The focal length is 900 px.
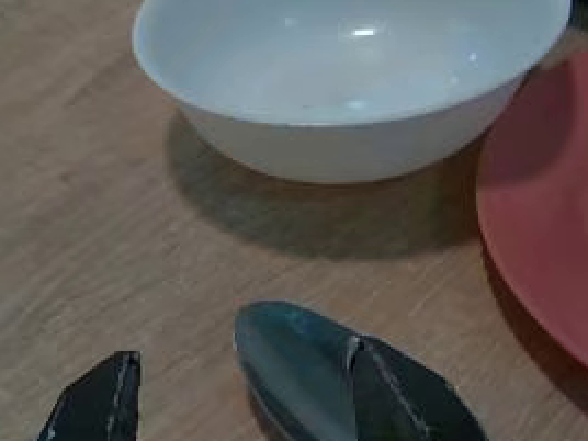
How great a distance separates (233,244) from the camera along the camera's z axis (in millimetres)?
322

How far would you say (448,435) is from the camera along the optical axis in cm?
8.5

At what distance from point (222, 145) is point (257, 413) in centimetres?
10.2

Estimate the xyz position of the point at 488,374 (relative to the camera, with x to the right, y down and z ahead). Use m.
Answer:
(0.056, 0.045, 0.270)

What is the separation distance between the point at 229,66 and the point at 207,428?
17.4cm

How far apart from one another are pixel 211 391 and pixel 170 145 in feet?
0.43

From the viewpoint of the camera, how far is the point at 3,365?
0.29 metres

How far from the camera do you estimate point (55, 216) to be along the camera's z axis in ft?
1.12

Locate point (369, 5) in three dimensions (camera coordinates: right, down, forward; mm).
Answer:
(31, -90, 389)

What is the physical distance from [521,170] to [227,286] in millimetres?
106

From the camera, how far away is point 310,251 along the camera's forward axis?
1.035ft

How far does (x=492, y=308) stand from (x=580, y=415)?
4.5 centimetres

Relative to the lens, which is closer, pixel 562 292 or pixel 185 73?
pixel 562 292

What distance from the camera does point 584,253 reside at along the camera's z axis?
11.68 inches

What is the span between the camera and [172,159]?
36.2 cm

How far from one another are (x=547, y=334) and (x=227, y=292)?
0.331 feet

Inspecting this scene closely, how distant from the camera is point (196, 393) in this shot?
10.67 inches

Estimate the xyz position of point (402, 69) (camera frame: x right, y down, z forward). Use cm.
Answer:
(4.3, -6.1, 37.9)

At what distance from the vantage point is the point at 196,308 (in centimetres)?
29.9
